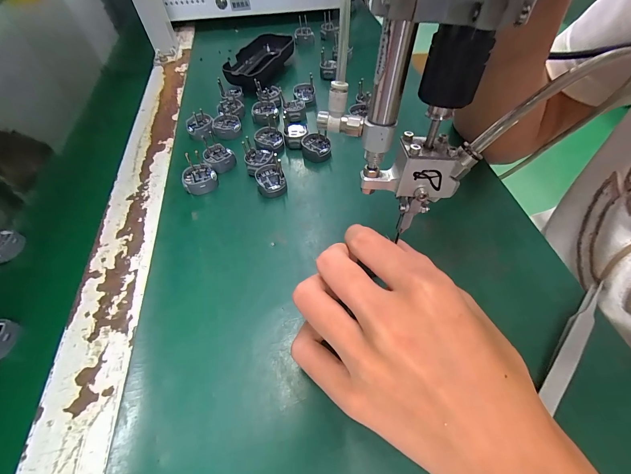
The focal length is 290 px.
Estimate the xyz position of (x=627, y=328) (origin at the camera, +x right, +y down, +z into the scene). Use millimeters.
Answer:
(237, 69, 217)

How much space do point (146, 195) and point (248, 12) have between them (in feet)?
1.250

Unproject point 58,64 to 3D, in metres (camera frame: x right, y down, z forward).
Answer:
(-0.998, -0.669, 1.107)

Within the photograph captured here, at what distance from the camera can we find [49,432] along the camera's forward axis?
0.505ft

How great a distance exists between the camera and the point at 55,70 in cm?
111.1

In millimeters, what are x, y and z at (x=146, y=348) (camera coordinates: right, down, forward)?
(-106, 70, 178)

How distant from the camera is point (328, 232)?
22.2 centimetres

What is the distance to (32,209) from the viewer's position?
595 millimetres

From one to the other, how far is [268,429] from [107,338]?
0.117 metres

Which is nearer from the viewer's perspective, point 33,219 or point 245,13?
point 245,13

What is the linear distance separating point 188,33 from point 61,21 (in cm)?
99.3

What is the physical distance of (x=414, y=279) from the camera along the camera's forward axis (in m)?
0.118

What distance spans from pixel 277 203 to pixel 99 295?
14.5 centimetres

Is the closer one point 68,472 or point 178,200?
point 68,472

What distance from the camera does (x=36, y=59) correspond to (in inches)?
41.47

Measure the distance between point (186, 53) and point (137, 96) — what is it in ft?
2.699

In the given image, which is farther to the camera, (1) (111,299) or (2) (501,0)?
(1) (111,299)

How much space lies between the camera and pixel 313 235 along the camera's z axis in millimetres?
222

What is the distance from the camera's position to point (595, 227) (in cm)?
24.4

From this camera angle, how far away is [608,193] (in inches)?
9.26

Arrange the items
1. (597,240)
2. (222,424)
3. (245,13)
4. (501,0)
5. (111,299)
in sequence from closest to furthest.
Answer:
(501,0), (222,424), (111,299), (597,240), (245,13)

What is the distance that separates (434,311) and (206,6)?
0.556 meters

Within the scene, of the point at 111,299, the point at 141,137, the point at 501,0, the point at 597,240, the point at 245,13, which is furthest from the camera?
the point at 245,13
